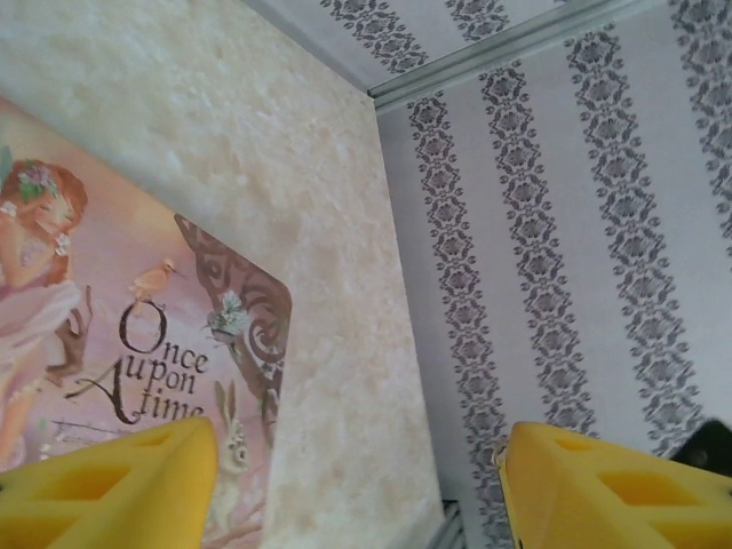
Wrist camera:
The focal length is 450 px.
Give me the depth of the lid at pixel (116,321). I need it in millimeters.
About 214 millimetres.

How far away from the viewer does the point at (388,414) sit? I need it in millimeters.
The depth is 613 millimetres.

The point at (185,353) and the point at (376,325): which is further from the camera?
The point at (376,325) is further away.

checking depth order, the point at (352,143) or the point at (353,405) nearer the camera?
The point at (353,405).

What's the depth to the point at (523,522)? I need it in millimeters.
Its depth is about 87 millimetres.

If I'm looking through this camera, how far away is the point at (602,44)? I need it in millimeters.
Somewhere near 665 millimetres.

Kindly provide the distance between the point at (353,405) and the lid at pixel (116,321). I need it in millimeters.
My estimate is 369 millimetres.

